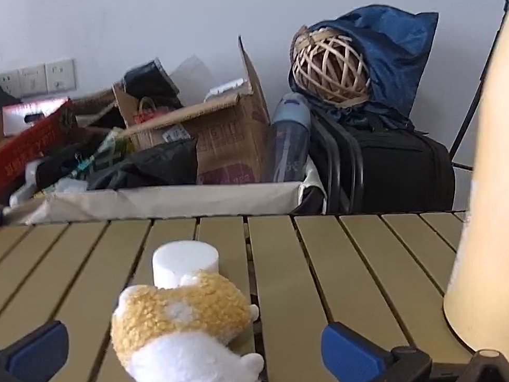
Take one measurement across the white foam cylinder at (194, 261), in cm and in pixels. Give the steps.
Real size ~ 5.9 cm
Opposite edges: (152, 267), (218, 259)
Size in pixels = sqrt((218 - 152)**2 + (267 - 259)**2) = 66 px
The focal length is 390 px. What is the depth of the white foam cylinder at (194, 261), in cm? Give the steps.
Depth = focal length * real size / size in pixels = 390 * 5.9 / 66 = 34.9 cm
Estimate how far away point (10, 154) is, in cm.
63.7
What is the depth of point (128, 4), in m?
0.890
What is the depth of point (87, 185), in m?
0.576
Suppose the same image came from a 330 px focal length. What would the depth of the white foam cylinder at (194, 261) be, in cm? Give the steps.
Depth = focal length * real size / size in pixels = 330 * 5.9 / 66 = 29.5 cm
